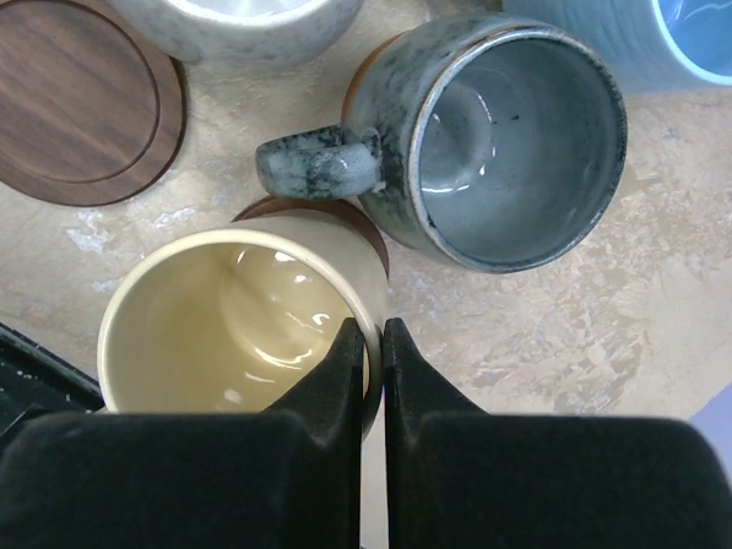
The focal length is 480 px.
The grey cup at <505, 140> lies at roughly 22.8 cm from the camera.
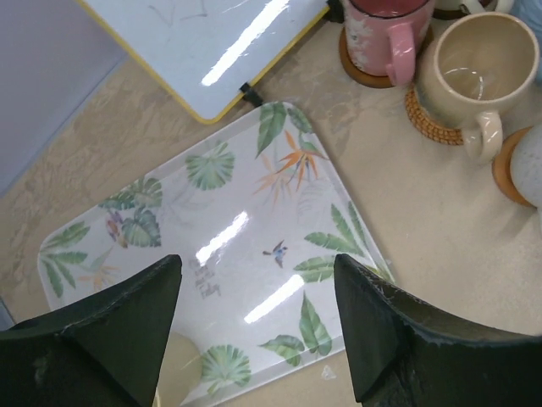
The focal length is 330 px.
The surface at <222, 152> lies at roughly 44.2 cm from the camera.
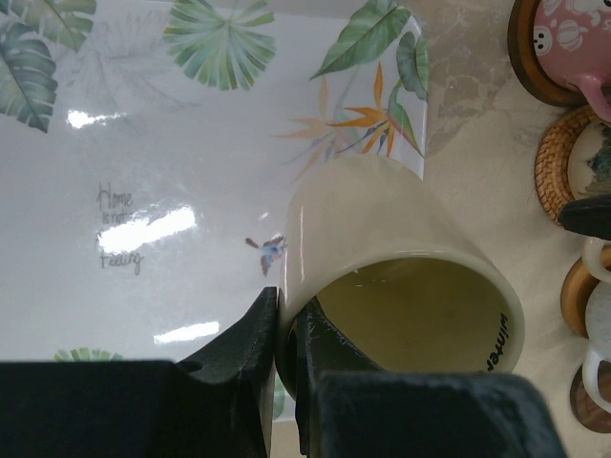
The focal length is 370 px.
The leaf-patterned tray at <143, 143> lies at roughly 24.6 cm from the camera.
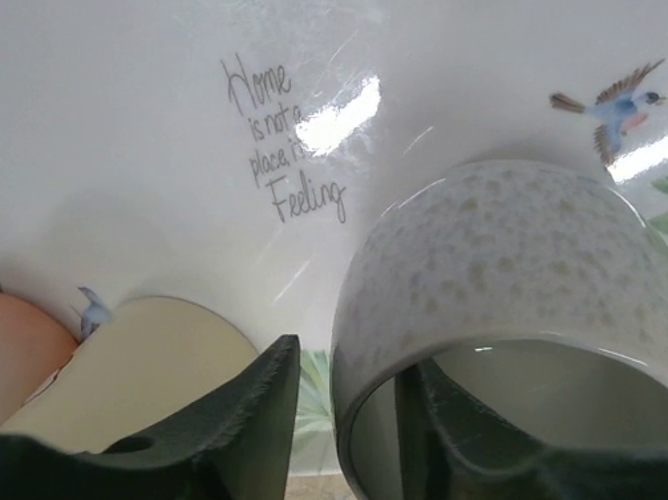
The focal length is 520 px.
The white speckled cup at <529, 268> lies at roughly 10.7 cm from the camera.
